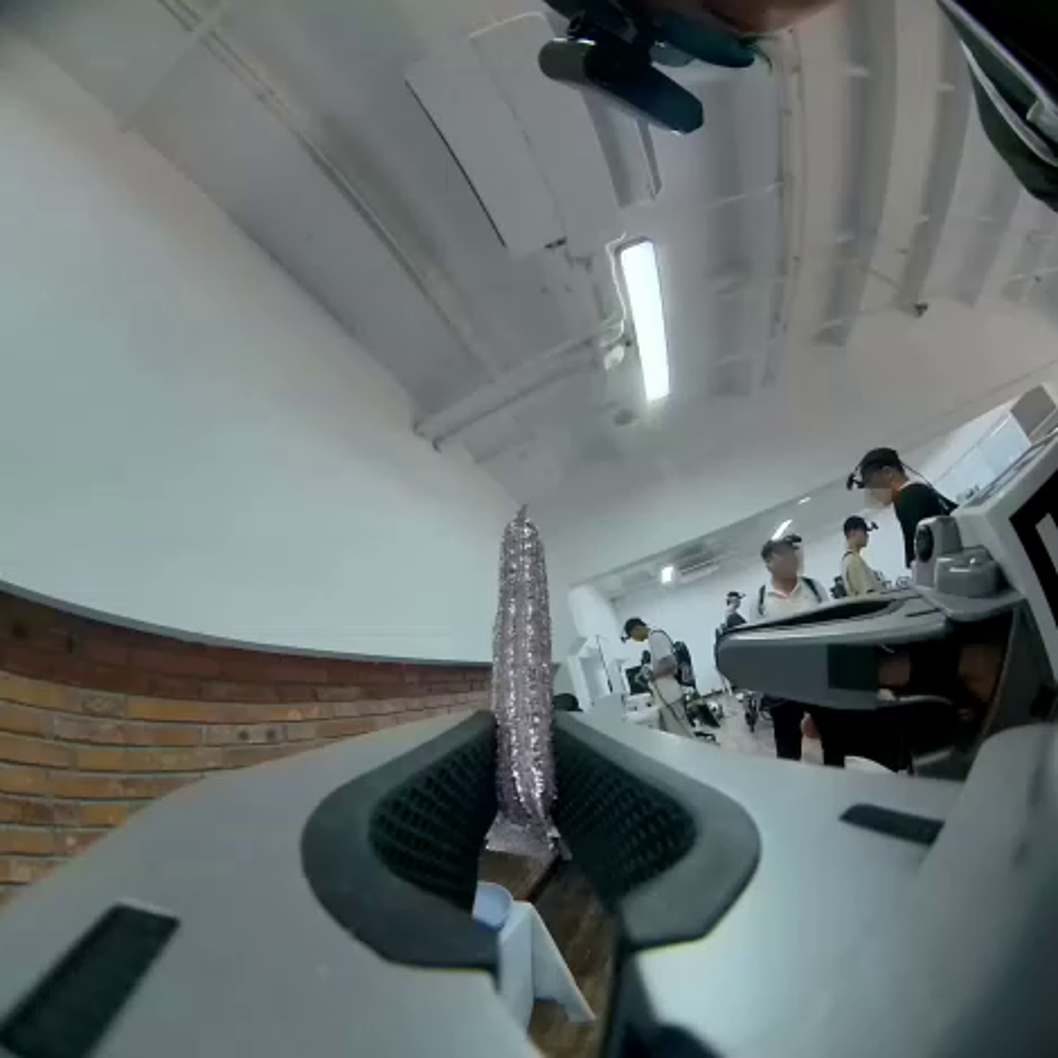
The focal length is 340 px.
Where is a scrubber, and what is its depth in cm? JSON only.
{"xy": [523, 678], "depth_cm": 10.1}
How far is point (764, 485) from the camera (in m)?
3.247
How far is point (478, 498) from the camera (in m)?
2.670
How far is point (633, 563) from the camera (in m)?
3.642
